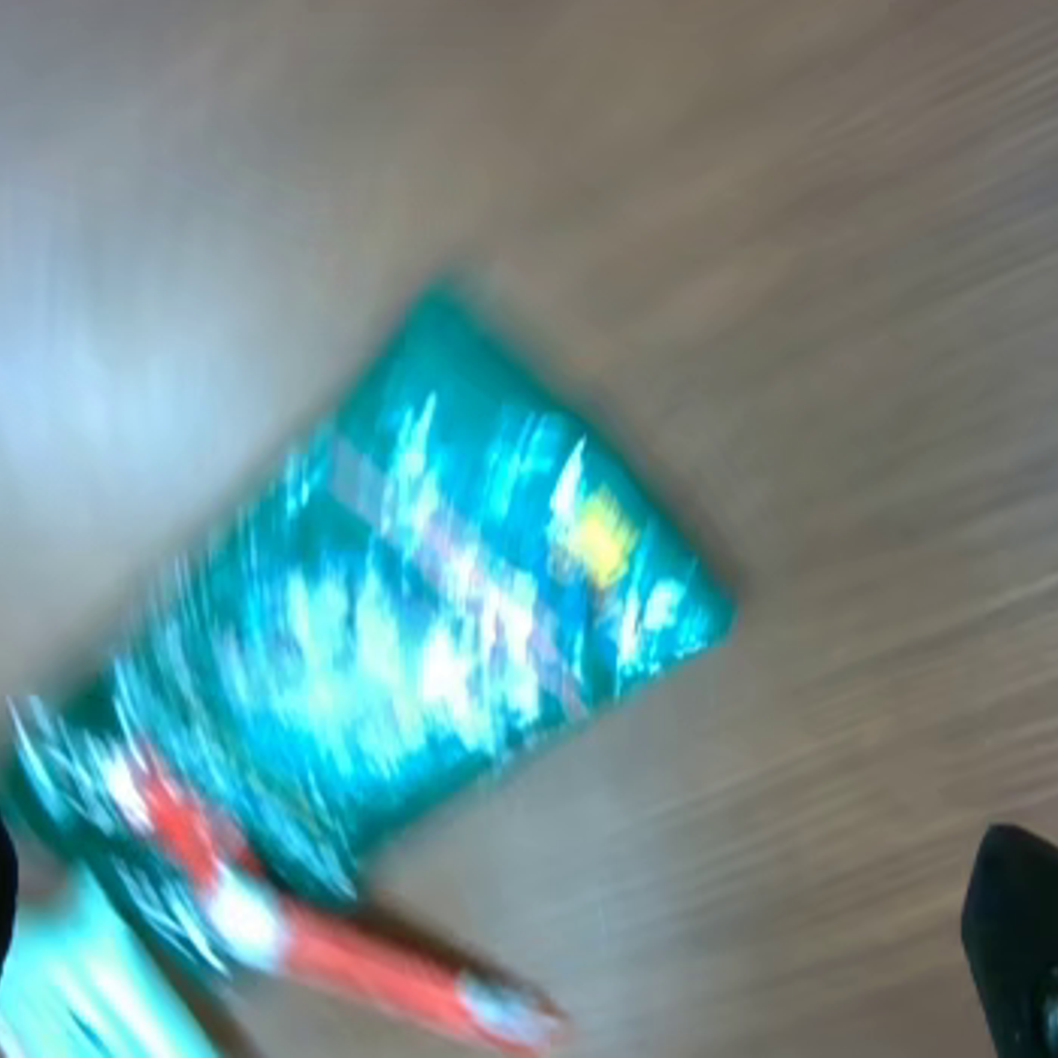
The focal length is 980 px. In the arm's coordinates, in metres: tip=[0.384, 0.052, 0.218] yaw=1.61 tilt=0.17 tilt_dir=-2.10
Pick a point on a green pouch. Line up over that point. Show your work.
Green pouch: at (451, 587)
Spot straight below the gripper: (603, 383)
Gap right in the picture ~ -0.048 m
Gap up in the picture ~ -0.071 m
Picture right, in the arm's axes = (cos(yaw), sin(yaw)) = (cos(1.61), sin(1.61)) = (-0.039, 0.999)
Picture up, in the arm's axes = (-sin(yaw), cos(yaw)) = (-0.999, -0.039)
Move = gap right * picture right + gap up * picture up = -0.048 * (-0.039, 0.999) + (-0.071) * (-0.999, -0.039) = (0.073, -0.045) m
New position = tip + move = (0.384, 0.052) + (0.073, -0.045) = (0.457, 0.007) m
Distance to move = sqrt(0.073**2 + (-0.045)**2) = 0.086 m
Lined up before the move (within 0.02 m)? 0.086 >= 0.02, so no
